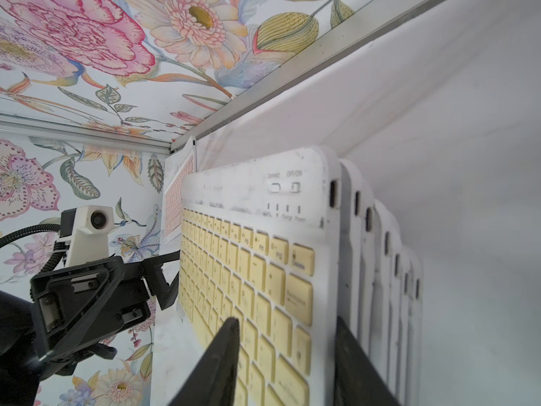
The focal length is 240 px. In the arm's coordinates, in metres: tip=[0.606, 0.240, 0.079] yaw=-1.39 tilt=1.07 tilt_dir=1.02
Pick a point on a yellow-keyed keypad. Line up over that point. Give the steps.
Yellow-keyed keypad: pixel (262, 271)
Spot straight below the gripper: (283, 333)
Offset right in the picture ≈ -0.019 m
Offset up in the picture ≈ 0.020 m
Picture right, in the arm's axes = (cos(yaw), sin(yaw)) = (cos(-1.39), sin(-1.39)) = (0.180, -0.984)
Picture up, in the arm's axes = (-sin(yaw), cos(yaw)) = (0.984, 0.180)
Move = offset right × picture right + offset up × picture up = -0.019 × (0.180, -0.984) + 0.020 × (0.984, 0.180) = (0.016, 0.022) m
Goal = tip + move = (0.606, 0.240) + (0.016, 0.022) = (0.622, 0.262) m
Length of the move = √(0.016² + 0.022²) = 0.027 m
Lined up before the move (within 0.02 m)? 0.027 ≥ 0.02, so no
